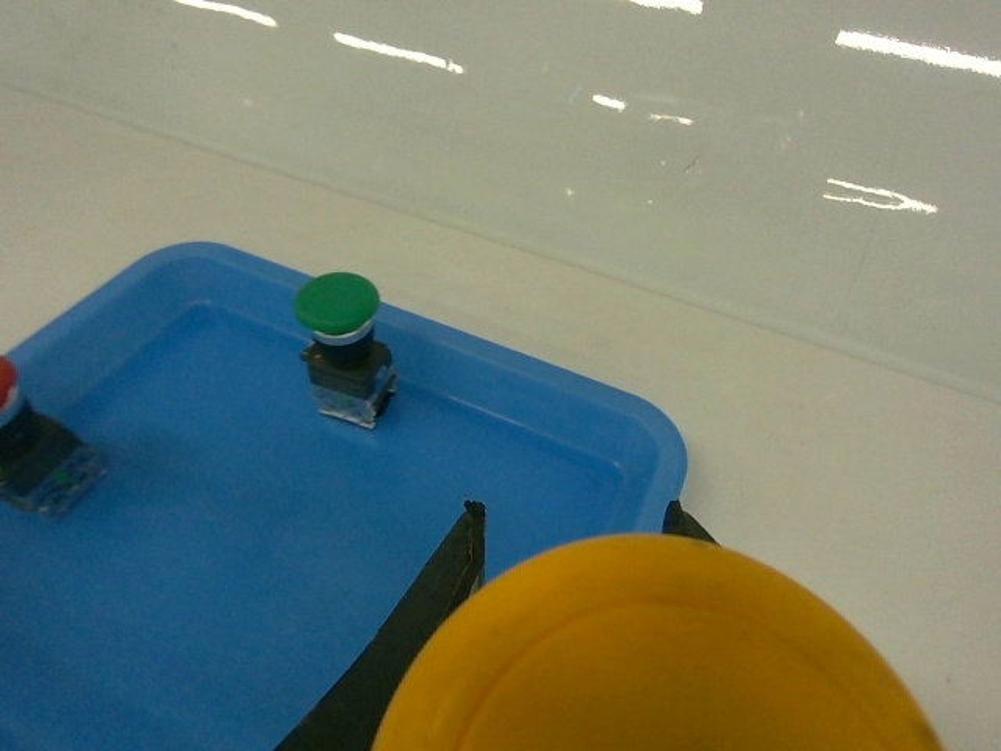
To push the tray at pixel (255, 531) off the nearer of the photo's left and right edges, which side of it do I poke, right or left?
right
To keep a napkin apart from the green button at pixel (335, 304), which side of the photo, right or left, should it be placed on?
right
